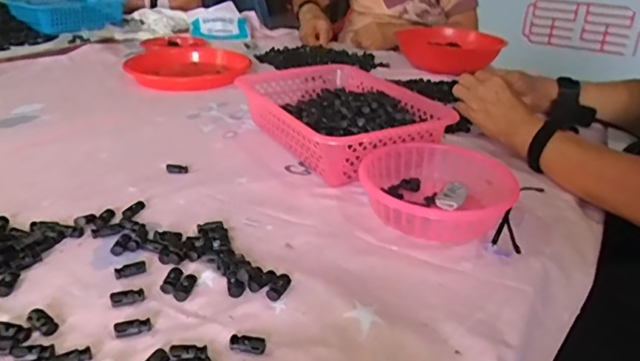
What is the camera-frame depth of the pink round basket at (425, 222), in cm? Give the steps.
Edge pixels: (358, 169), (519, 198)
Actual size across the line of sight: about 18.9 cm
Size in the image = sqrt((519 - 358)^2 + (198 - 169)^2) = 164 px
Focal length: about 520 px
Depth = focal length * actual size / size in the image = 520 * 18.9 / 164 = 59.9 cm
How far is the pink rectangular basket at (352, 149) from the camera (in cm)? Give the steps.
Edge pixels: (234, 82), (458, 119)
Actual size across the line of sight: about 33.5 cm
Size in the image = sqrt((458 - 234)^2 + (119 - 82)^2) = 227 px
Depth = focal length * actual size / size in the image = 520 * 33.5 / 227 = 76.7 cm
